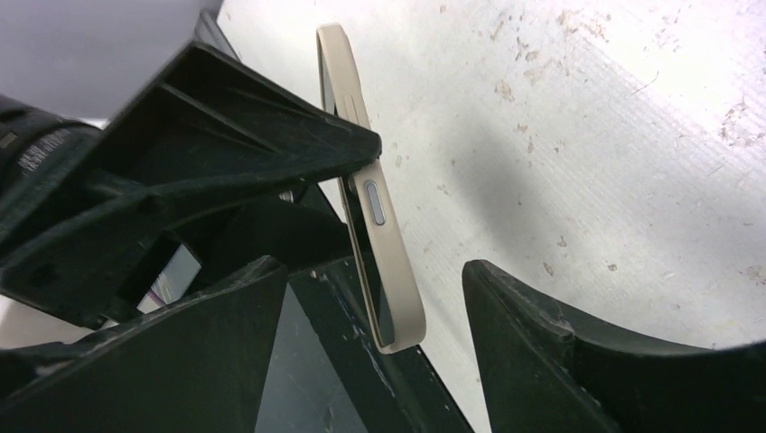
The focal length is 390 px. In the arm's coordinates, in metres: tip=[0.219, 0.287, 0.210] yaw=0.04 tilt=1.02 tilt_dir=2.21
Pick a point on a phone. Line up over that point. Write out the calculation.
Phone: pixel (392, 293)
Going straight down, the gripper lands at: (372, 263)
Gap right in the image ≈ 0.015 m
Gap up in the image ≈ -0.007 m
Image right, in the arm's axes = (cos(yaw), sin(yaw)) = (cos(0.04), sin(0.04)) = (0.999, 0.040)
Image up, in the arm's axes = (-sin(yaw), cos(yaw)) = (-0.040, 0.999)
Move = gap right × image right + gap up × image up = 0.015 × (0.999, 0.040) + (-0.007) × (-0.040, 0.999) = (0.015, -0.006) m
Goal = tip + move = (0.219, 0.287) + (0.015, -0.006) = (0.234, 0.281) m
Distance to move = √(0.015² + (-0.006)²) = 0.016 m
Lined up before moving (within 0.02 m)? 0.016 < 0.02, so yes
